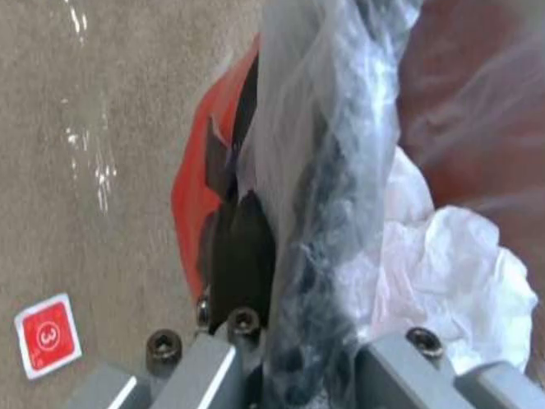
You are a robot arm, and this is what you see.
<question>Quick one: depth of the spot at pixel (60,302), in inches? Use a full sentence.</question>
<answer>The z-distance from the camera to the spot at pixel (60,302) is 14.4 inches.</answer>
<question>Quick one: depth of the spot at pixel (85,280), in inches? Use a full sentence.</question>
<answer>The z-distance from the camera to the spot at pixel (85,280) is 15.0 inches.</answer>
<question>Quick one: depth of the spot at pixel (71,255), in inches? Use a full sentence.</question>
<answer>The z-distance from the camera to the spot at pixel (71,255) is 14.8 inches.</answer>
<question>Quick one: depth of the spot at pixel (113,143), in inches? Use a full sentence.</question>
<answer>The z-distance from the camera to the spot at pixel (113,143) is 16.1 inches.</answer>
<question>Quick one: depth of the spot at pixel (83,213), in inches? Use a full sentence.</question>
<answer>The z-distance from the camera to the spot at pixel (83,213) is 15.2 inches.</answer>
<question>Quick one: depth of the spot at pixel (137,309), in inches? Use a full sentence.</question>
<answer>The z-distance from the camera to the spot at pixel (137,309) is 15.8 inches.</answer>
<question>In this picture, how far from the camera is the spot at pixel (20,79), in inches? Use a full sentence.</question>
<answer>The distance between the camera and the spot at pixel (20,79) comes out to 14.7 inches.</answer>
<question>need distance the spot at pixel (137,309) to the spot at pixel (60,302)
[inches] Use a full sentence.</question>
<answer>The straight-line distance between the spot at pixel (137,309) and the spot at pixel (60,302) is 3.0 inches.</answer>
